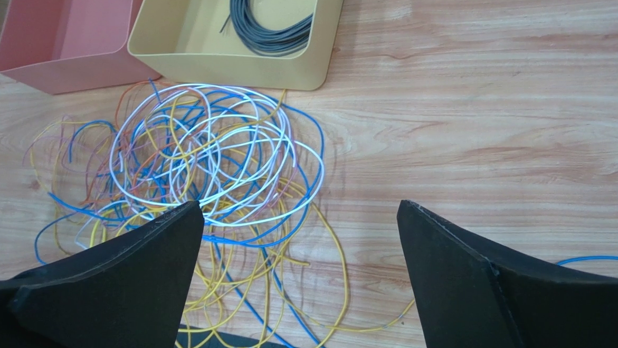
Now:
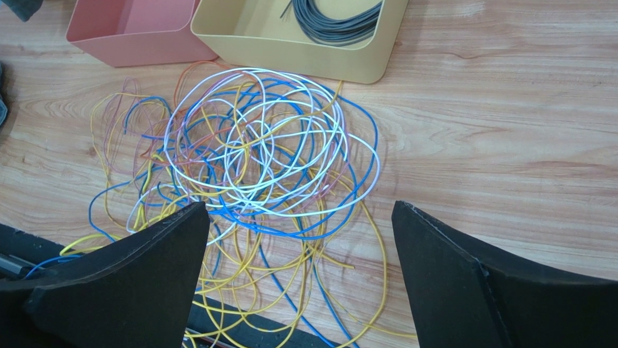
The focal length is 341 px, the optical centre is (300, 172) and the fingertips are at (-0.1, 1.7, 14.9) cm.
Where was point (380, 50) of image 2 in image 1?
[318, 57]
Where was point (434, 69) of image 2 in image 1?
[372, 71]
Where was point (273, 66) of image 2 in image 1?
[215, 81]
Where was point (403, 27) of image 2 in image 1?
[340, 33]
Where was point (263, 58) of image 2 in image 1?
[205, 73]
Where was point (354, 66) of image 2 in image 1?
[295, 74]
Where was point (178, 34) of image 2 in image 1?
[115, 55]
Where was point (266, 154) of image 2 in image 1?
[213, 166]
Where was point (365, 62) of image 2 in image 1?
[305, 69]
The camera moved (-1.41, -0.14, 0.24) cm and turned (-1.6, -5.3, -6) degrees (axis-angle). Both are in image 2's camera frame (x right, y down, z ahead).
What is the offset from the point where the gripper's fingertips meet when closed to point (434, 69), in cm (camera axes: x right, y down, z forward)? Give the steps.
Same point in image 1: (372, 71)
Lens distortion: small, but the point shifts too little to triangulate reliably
Depth by eye ≈ 28.9 cm
Right of the camera ≈ 11.5 cm
Down from the camera ≈ -8.8 cm
Offset = (right, down, depth) - fingertips = (11.5, -8.8, 28.9) - (-0.1, 1.7, 14.9) = (11.6, -10.5, 14.0) cm
Would closing now pinch that exact spot? no
